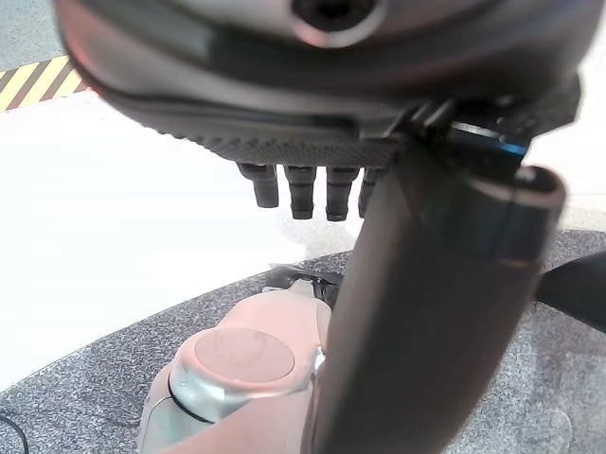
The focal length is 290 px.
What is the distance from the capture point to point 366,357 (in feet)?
0.242

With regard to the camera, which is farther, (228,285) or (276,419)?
(228,285)

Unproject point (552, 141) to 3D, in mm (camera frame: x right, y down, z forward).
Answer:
(472, -195, 582)

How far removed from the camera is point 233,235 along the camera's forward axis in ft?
1.664

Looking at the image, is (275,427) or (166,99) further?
(275,427)

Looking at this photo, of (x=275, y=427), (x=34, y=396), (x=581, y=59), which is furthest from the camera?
(x=34, y=396)

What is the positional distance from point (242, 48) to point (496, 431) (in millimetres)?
661

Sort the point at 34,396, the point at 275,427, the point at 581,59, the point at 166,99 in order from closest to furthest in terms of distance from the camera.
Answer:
the point at 166,99 → the point at 581,59 → the point at 275,427 → the point at 34,396

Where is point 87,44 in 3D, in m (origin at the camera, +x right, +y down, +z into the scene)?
(-0.046, -0.039, 0.057)

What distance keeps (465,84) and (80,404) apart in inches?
24.91

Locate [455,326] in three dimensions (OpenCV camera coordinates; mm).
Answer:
(30, 19, 63)

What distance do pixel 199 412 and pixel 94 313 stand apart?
45.0 cm

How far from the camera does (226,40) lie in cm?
8.4

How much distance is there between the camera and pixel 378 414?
80 mm

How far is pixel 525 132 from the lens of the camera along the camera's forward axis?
0.207 feet

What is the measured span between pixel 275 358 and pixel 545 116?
170 millimetres

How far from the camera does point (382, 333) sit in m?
0.067

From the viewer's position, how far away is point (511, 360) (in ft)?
1.674

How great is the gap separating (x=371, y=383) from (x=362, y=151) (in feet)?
0.198

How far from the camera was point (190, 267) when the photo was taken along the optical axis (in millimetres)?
495

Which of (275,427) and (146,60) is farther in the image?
(275,427)

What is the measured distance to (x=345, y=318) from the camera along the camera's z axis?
7.7 centimetres

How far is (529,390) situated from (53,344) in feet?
2.645
